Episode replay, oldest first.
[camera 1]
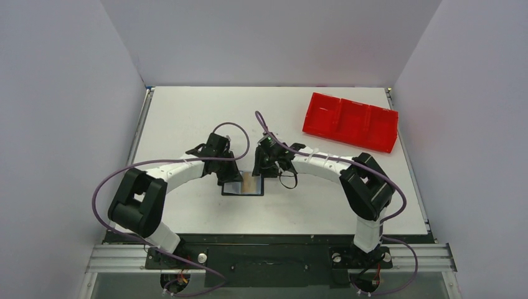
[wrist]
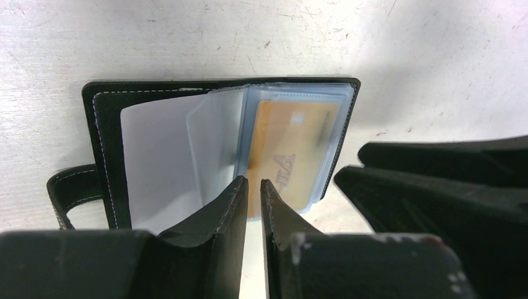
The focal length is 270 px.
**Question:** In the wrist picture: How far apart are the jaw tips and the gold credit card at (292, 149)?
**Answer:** approx 4 cm

